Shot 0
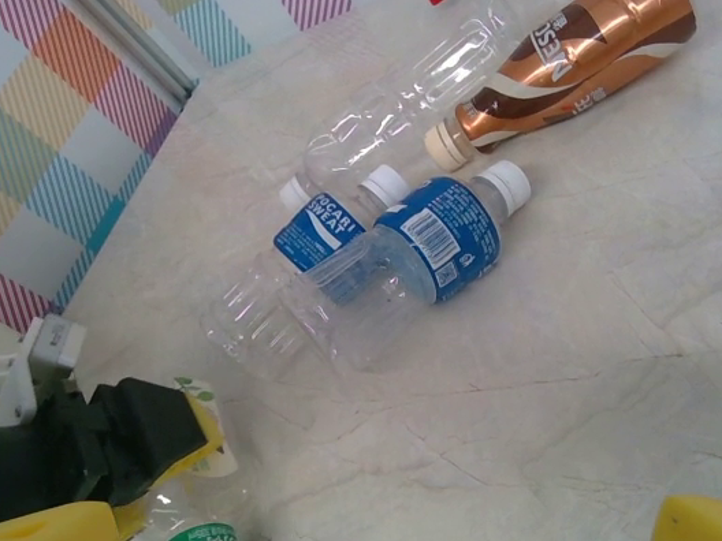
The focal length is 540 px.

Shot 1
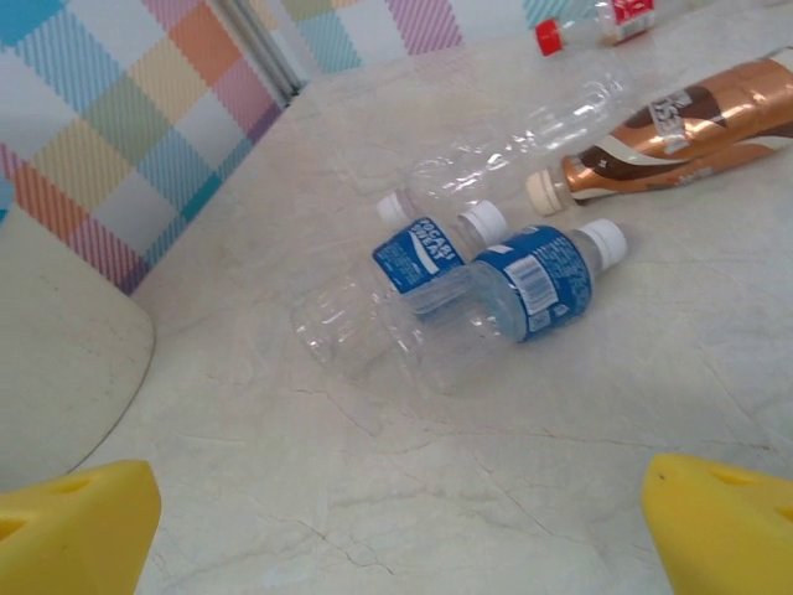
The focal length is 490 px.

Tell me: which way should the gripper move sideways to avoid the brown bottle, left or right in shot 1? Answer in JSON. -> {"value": "left"}
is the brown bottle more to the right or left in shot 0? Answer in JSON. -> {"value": "right"}
